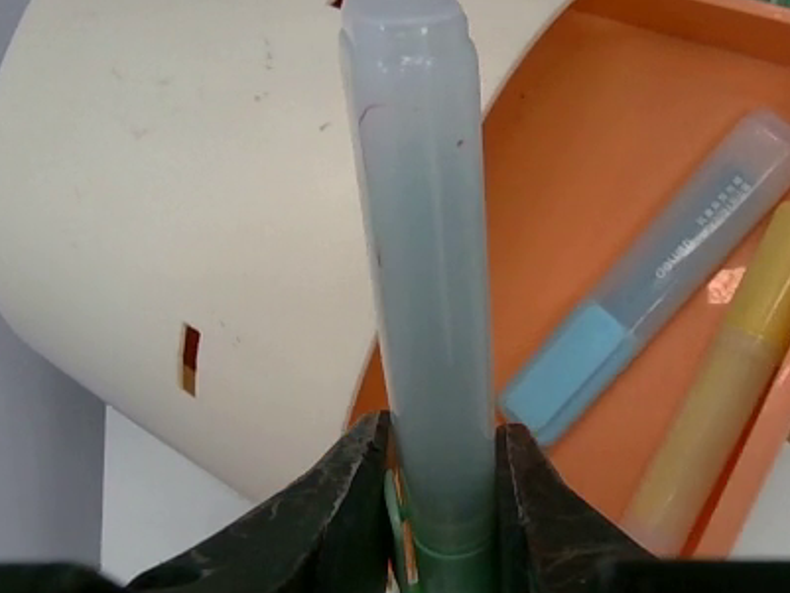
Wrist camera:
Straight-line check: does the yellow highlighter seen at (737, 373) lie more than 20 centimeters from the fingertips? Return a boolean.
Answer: False
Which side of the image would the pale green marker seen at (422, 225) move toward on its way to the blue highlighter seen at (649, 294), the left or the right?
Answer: right
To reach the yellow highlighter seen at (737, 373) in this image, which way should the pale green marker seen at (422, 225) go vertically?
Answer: down
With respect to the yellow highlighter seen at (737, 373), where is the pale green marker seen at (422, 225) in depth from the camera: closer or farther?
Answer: closer
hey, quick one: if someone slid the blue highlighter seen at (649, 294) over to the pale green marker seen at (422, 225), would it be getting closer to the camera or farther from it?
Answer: closer
